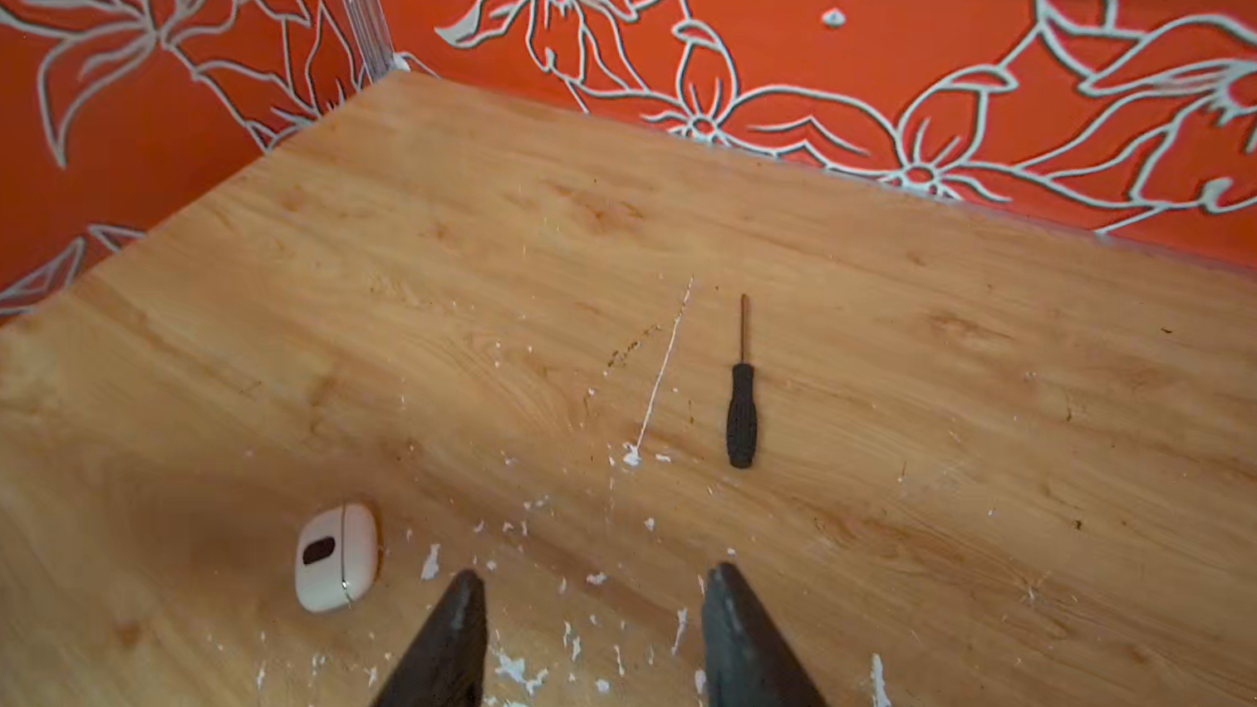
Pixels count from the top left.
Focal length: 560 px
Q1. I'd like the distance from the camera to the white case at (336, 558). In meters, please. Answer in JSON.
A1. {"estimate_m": 0.325}

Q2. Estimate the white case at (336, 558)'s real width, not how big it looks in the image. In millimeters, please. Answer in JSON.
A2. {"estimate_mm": 47}

